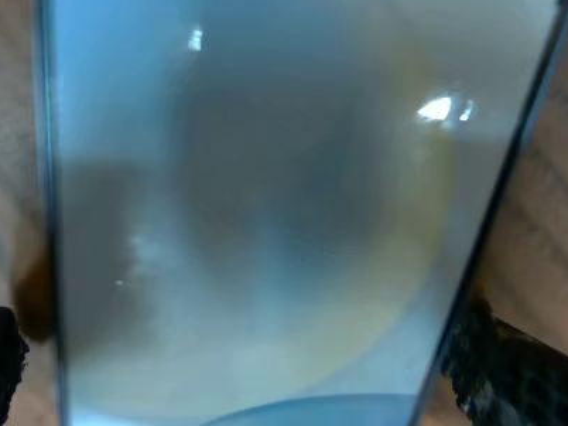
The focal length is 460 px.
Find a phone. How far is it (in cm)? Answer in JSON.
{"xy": [296, 62], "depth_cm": 7.5}
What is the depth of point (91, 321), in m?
0.094
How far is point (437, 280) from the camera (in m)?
0.092
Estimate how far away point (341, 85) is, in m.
0.077
